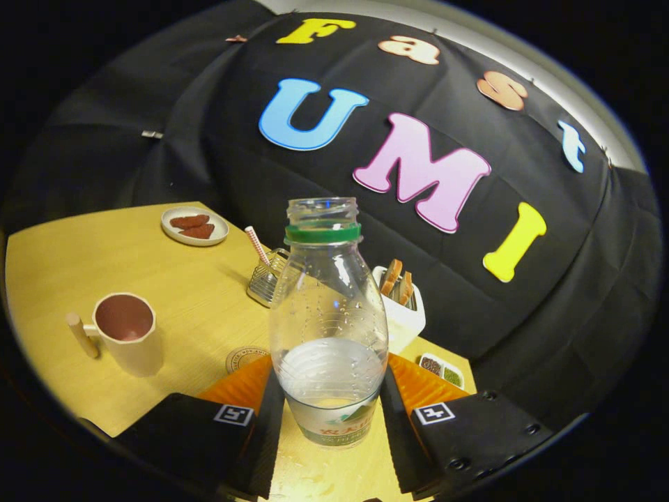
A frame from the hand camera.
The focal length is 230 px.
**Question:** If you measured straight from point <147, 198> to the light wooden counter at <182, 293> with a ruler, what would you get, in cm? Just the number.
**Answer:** 80.1

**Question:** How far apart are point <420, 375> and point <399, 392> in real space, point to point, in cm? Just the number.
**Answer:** 2.0

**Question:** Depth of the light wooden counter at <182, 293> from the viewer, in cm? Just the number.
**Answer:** 35.5

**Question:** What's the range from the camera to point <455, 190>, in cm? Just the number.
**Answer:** 55.9

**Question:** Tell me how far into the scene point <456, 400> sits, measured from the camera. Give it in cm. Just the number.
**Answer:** 6.3

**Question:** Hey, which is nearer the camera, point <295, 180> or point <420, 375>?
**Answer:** point <420, 375>

